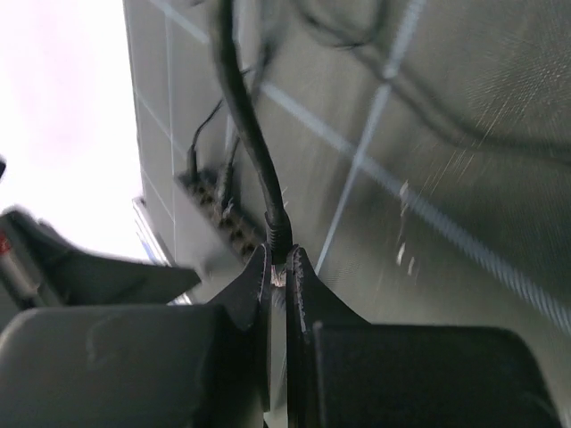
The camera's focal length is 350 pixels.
From where this photo was taken, how far away is pixel [27, 333]?
(a) 0.020m (b) 0.032m (c) 0.052m (d) 0.012m
b
Kindly provide the distance between pixel [99, 238] and pixel [274, 106].
(a) 0.907m (b) 0.502m (c) 0.278m (d) 0.154m
b
distance from camera to pixel [274, 106]?
(a) 0.287m (b) 0.106m (c) 0.175m
c
Is the distance from the camera to pixel [172, 219] smaller than the distance from the camera to pixel [99, 238]?
(a) No (b) Yes
b
At what distance from the camera does pixel [384, 120] appear?
(a) 0.252m (b) 0.122m
b
I need the actual distance from pixel [384, 120] to pixel [172, 219], not the on-screen one.
(a) 0.183m (b) 1.000m (c) 0.322m (d) 0.568m
c
Which is closer to where the photo was taken from, pixel [232, 187] or pixel [299, 101]?
(a) pixel [232, 187] (b) pixel [299, 101]
b
